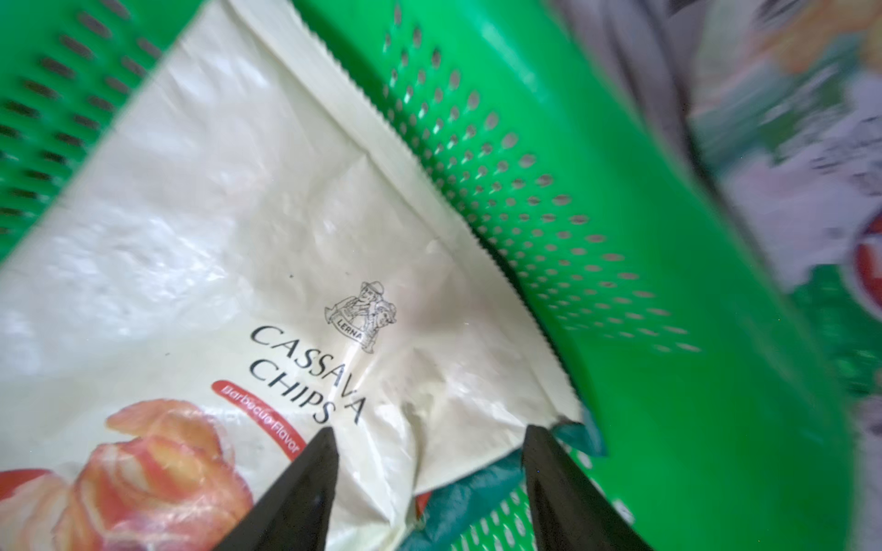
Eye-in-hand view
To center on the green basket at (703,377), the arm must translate right.
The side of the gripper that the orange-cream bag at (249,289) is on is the left.
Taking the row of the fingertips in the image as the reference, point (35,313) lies above it.
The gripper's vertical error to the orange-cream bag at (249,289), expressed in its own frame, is 1.3 inches up.
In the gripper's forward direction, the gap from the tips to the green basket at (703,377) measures 0.5 inches.
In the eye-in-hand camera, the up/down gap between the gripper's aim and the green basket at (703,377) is 0.6 inches up.
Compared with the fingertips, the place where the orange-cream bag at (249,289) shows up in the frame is higher.
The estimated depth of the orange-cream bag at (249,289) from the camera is 4.4 inches.
